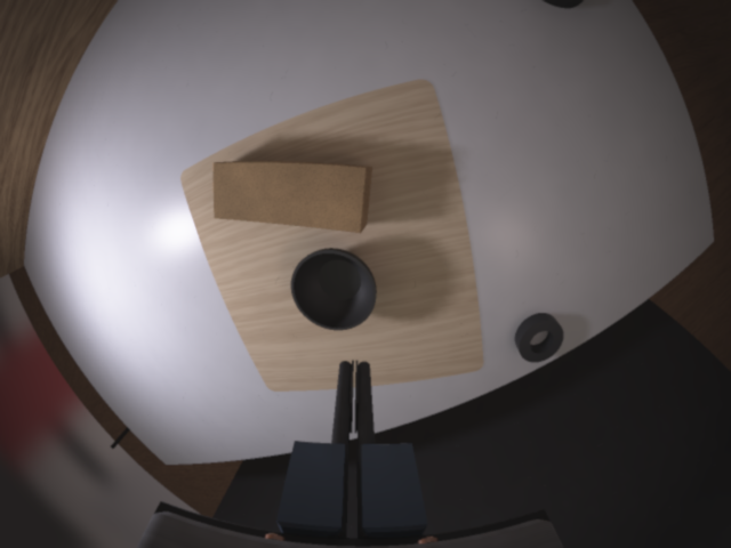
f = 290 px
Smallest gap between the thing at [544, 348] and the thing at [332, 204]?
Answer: 22 centimetres.
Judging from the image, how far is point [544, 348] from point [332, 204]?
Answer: 30 centimetres.
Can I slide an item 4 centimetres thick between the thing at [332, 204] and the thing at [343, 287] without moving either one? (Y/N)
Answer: N.
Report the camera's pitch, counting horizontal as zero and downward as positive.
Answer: 67°.
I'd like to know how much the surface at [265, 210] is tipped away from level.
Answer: 0°.
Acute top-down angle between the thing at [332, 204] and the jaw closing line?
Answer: 3°.
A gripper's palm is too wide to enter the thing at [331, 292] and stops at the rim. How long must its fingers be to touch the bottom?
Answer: 3 centimetres.
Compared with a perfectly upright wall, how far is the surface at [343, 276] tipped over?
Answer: 90°.
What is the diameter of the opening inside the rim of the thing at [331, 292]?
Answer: 8 centimetres.
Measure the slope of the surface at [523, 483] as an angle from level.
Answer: 90°.
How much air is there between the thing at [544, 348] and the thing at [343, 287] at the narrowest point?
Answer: 18 centimetres.
